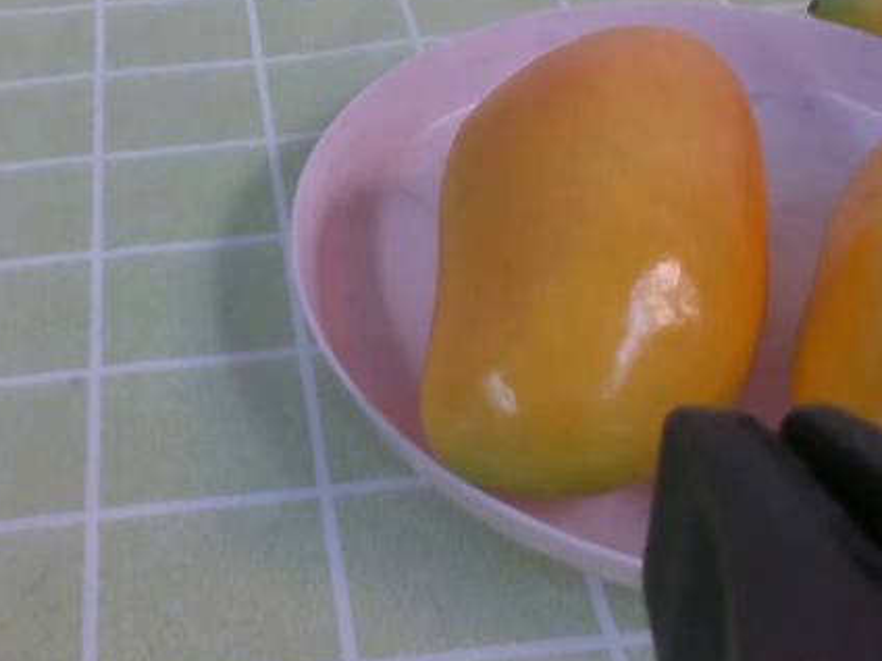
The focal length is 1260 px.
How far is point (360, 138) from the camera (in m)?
0.325
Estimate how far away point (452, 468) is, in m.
0.233
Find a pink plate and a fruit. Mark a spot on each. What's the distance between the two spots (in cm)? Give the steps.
Pink plate: pixel (831, 88), depth ≈ 34.0 cm
Fruit: pixel (604, 275), depth ≈ 22.8 cm
Difference in the image plane ≈ 10.1 cm
Depth difference = 34.0 - 22.8 = 11.2 cm
Distance = √(difference in the image plane² + depth difference²) = √(10.1² + 11.2²) = 15.1 cm
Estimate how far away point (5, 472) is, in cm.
27.1
